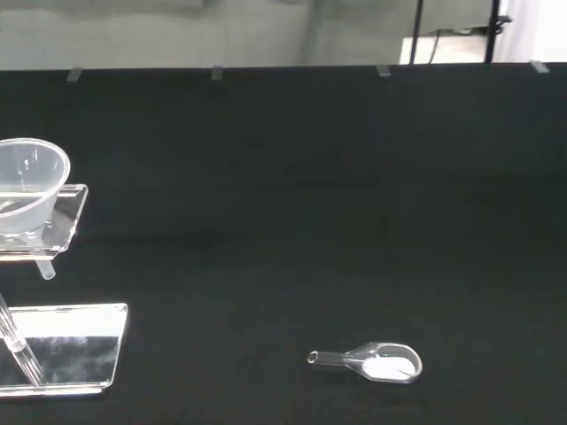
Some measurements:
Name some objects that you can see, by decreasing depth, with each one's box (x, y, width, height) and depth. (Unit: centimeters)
1. clear acrylic stand: [0, 185, 128, 213]; 53.1 cm
2. clear plastic scoop: [307, 342, 116, 41]; 51.9 cm
3. clear plastic cup: [0, 138, 70, 97]; 42.4 cm

